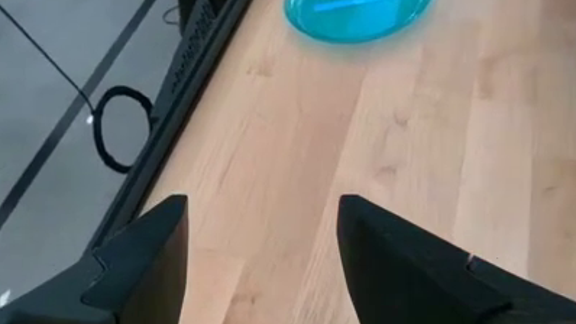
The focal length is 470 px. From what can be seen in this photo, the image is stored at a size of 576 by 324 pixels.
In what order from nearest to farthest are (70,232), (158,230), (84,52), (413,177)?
1. (158,230)
2. (413,177)
3. (70,232)
4. (84,52)

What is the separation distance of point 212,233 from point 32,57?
7.090 ft

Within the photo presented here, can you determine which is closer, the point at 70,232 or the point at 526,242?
the point at 526,242

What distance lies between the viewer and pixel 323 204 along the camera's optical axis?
1.255 feet

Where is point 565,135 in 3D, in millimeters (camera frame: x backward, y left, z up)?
(-380, -205, 21)

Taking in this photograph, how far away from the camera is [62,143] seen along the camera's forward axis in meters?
1.726

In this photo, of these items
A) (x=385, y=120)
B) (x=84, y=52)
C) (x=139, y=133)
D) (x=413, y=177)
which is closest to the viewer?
(x=413, y=177)

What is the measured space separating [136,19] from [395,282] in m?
2.266

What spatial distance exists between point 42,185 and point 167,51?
74.6cm

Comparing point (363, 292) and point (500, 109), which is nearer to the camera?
point (363, 292)

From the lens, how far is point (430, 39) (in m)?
0.464

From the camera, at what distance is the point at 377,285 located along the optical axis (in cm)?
8.9

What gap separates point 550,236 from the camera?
338mm

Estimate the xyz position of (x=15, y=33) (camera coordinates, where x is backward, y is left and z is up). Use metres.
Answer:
(-2.260, 1.431, 0.673)

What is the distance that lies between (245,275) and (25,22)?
99.20 inches

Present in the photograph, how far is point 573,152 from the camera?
1.214 feet

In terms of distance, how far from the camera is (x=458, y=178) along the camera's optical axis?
0.375 meters

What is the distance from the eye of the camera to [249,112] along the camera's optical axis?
45.4 centimetres

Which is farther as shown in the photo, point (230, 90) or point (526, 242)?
point (230, 90)

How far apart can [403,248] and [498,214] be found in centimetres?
30.0

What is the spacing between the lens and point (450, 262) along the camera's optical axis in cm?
7.7

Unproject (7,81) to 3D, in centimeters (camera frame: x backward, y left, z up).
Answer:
(-204.1, 132.3, 37.9)

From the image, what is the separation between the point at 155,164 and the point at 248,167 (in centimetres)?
8.8
